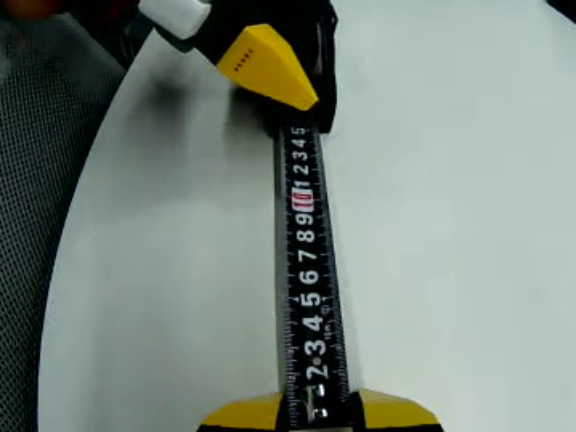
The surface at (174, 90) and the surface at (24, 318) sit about 0.198 meters from each other.
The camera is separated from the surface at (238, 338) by 0.138 meters.
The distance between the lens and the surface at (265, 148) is 0.197 meters.
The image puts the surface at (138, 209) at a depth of 0.184 meters.
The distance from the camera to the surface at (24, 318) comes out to 0.164 meters.
